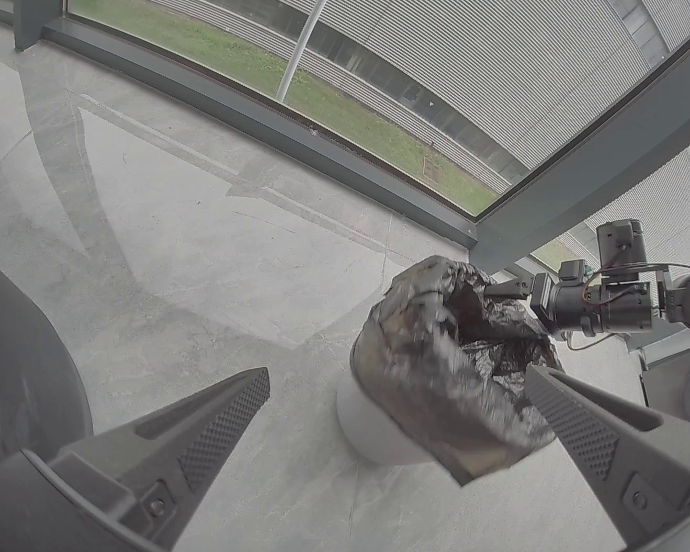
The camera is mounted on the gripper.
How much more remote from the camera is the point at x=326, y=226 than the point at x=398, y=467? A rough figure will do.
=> 14 centimetres
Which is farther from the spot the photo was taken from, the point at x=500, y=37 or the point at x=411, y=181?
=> the point at x=411, y=181
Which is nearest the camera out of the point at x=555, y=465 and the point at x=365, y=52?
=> the point at x=365, y=52
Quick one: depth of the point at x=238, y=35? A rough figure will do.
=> 42 centimetres
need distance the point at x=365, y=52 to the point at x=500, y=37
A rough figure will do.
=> 26 centimetres
